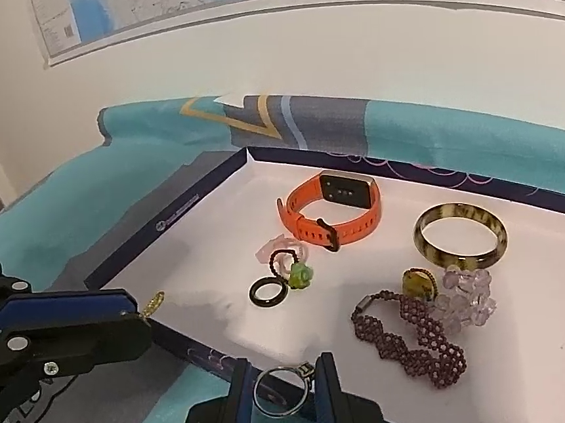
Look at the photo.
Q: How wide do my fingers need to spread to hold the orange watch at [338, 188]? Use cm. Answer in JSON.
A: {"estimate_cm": 6.9}
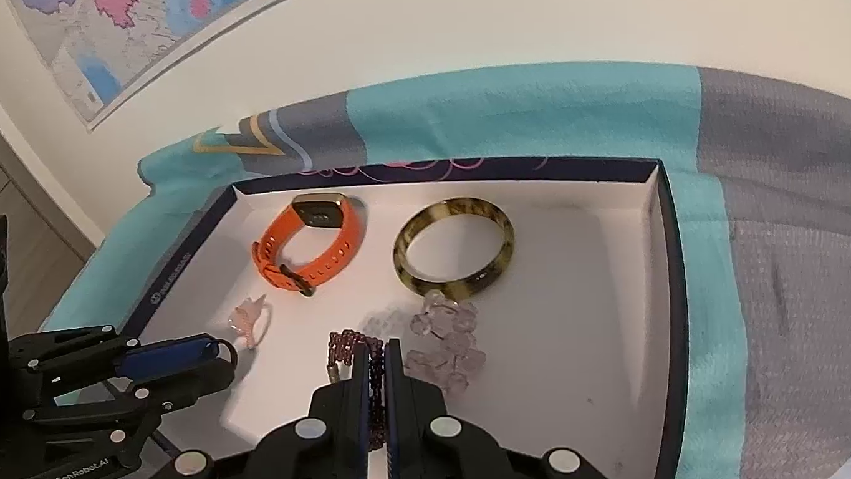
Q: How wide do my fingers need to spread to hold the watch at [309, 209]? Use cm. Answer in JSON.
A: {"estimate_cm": 6.5}
